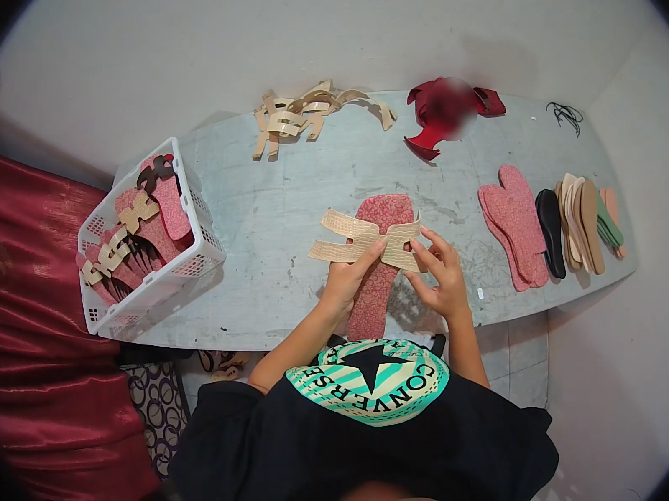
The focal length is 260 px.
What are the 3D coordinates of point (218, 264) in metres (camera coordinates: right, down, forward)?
(-0.281, 0.035, 0.583)

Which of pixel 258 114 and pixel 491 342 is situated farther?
pixel 491 342

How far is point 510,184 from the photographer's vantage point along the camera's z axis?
0.530m

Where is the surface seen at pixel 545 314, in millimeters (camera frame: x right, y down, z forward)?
(1198, 374, 1067)

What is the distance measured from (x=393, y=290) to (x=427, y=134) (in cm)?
42.0

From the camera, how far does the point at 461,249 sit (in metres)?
0.529

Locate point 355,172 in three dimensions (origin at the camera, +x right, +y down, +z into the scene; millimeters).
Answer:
(50, -189, 603)

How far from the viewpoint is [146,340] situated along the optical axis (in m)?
0.563

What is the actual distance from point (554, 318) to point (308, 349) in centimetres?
152.4

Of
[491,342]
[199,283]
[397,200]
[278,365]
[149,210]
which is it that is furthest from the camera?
[491,342]

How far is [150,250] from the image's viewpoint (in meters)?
0.568

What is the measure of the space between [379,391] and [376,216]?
0.205m

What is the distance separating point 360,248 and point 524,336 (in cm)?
136.7

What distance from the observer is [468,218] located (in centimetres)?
54.2

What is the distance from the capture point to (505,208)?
1.680 feet

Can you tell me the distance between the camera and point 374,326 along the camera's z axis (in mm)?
393

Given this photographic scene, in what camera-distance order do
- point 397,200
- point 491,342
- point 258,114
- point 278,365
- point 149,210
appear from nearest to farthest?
point 397,200, point 278,365, point 149,210, point 258,114, point 491,342

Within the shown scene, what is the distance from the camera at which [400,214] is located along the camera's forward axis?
0.313m

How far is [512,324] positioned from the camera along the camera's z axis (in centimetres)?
109.8

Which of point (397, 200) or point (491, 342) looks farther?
point (491, 342)

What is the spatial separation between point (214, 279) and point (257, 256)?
0.423 feet

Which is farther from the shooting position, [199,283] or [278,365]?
[199,283]

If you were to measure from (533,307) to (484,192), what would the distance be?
30.9 centimetres
